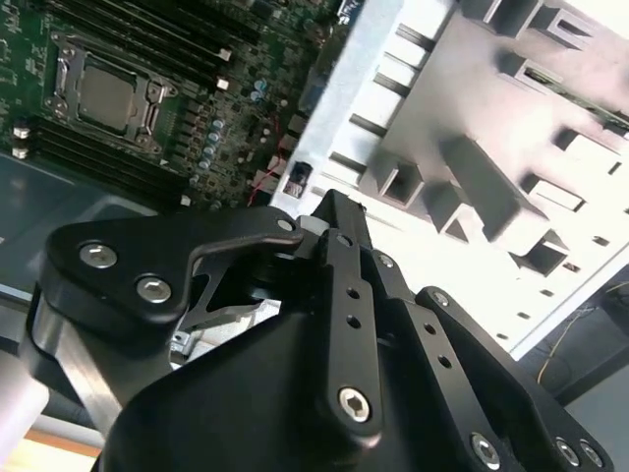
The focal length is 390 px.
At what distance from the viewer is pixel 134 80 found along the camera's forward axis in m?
0.315

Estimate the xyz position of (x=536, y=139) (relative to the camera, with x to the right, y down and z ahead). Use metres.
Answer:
(0.199, -0.084, 0.344)

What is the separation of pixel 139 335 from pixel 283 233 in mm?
52

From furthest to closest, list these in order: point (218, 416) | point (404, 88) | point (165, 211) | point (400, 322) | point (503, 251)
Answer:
1. point (503, 251)
2. point (165, 211)
3. point (404, 88)
4. point (400, 322)
5. point (218, 416)

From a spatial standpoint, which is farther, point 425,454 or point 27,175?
point 27,175

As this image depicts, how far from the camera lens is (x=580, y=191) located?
36.8 cm

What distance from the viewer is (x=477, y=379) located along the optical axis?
104mm

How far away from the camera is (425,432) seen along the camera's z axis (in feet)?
0.240

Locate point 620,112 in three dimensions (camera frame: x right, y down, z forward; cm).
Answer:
(26.1, -10.2, 32.7)

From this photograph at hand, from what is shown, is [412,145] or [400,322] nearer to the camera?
[400,322]

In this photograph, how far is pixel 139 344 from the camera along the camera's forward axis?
71mm

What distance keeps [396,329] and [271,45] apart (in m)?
0.269

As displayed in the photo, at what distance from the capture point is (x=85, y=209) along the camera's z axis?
34.7 centimetres

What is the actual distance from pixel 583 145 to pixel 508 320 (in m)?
0.228

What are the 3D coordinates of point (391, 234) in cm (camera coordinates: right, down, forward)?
(8.3, 0.2, 41.1)

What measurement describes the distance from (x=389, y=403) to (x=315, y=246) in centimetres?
5.7

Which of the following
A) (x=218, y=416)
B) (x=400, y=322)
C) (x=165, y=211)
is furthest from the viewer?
(x=165, y=211)

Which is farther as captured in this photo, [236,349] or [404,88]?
[404,88]

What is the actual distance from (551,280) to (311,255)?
42.2cm

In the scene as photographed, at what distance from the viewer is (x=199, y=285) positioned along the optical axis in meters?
0.099

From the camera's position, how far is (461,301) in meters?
0.457

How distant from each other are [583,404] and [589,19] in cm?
194.7

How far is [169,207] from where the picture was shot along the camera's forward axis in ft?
1.249
